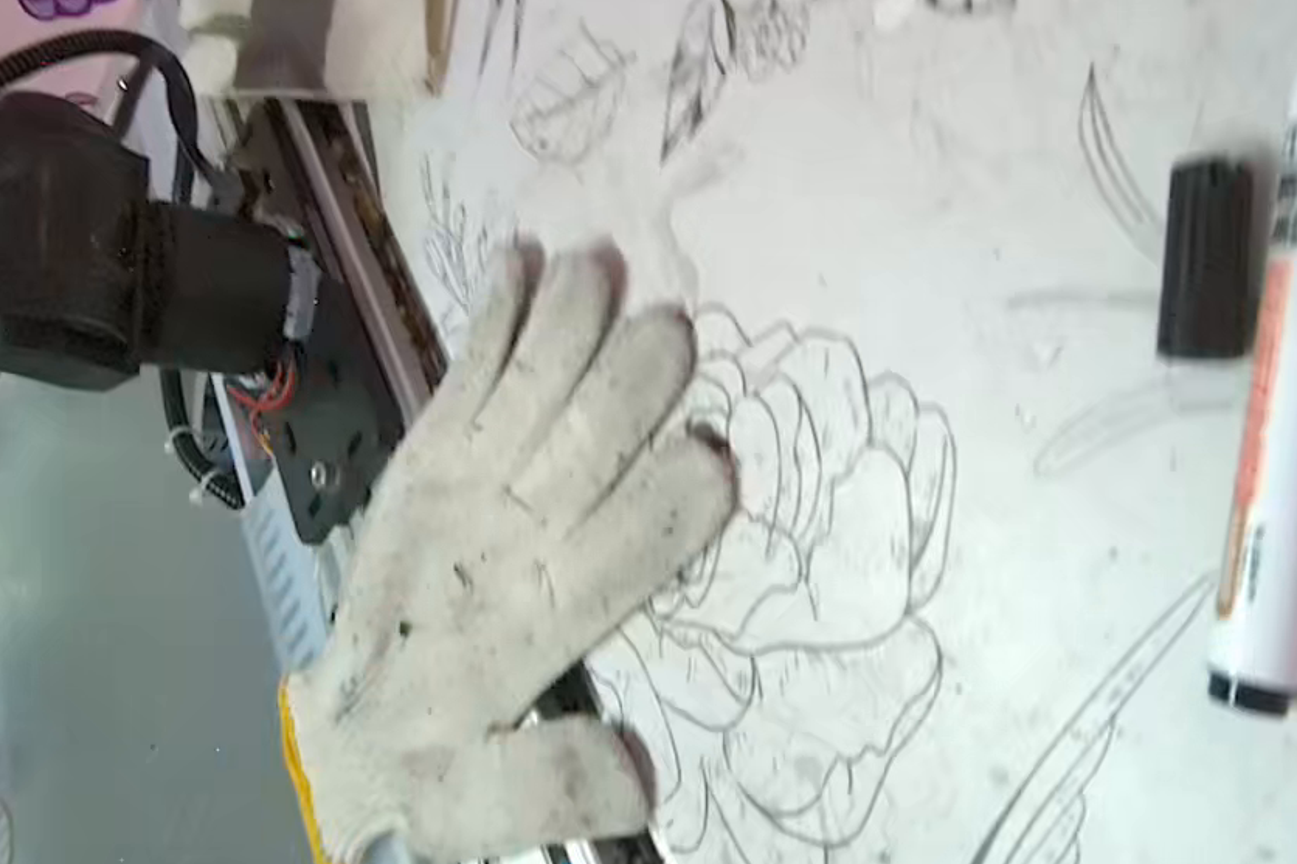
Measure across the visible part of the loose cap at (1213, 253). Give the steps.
True size ≈ 3.5 cm
Edge pixels: (1206, 360), (1221, 151)
Apparent size = √((1221 − 1206)² + (360 − 151)²) = 210 px
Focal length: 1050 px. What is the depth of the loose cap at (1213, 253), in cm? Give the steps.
Depth = focal length × true size ÷ apparent size = 1050 × 3.5 ÷ 210 = 17.5 cm
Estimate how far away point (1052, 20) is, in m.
0.225
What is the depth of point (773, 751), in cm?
25.8
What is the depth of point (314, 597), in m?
0.416
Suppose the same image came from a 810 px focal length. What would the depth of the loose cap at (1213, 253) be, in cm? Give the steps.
Depth = focal length × true size ÷ apparent size = 810 × 3.5 ÷ 210 = 13.5 cm
